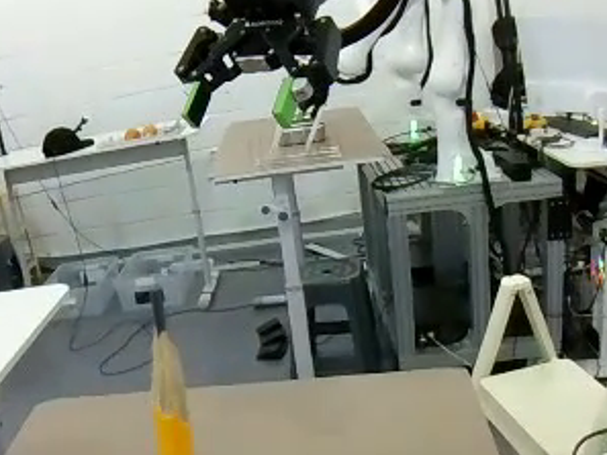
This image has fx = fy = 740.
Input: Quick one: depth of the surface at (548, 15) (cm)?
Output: Estimated at 245.1 cm.
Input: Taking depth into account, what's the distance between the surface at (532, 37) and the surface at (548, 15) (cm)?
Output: It's about 11.7 cm.
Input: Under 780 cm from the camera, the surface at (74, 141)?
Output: Yes
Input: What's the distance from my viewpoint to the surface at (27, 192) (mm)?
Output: Looks like 4174 mm.
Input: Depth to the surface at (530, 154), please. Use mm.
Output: Estimated at 2685 mm.
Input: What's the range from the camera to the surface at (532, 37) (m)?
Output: Its depth is about 2.543 m.
